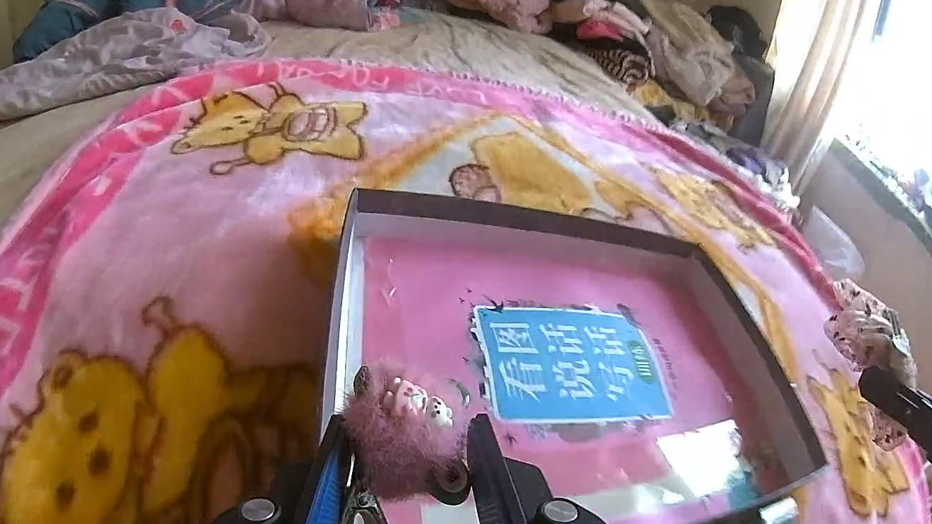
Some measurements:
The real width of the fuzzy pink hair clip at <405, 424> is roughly 1.2in.
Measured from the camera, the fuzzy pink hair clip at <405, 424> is 4.1in away.
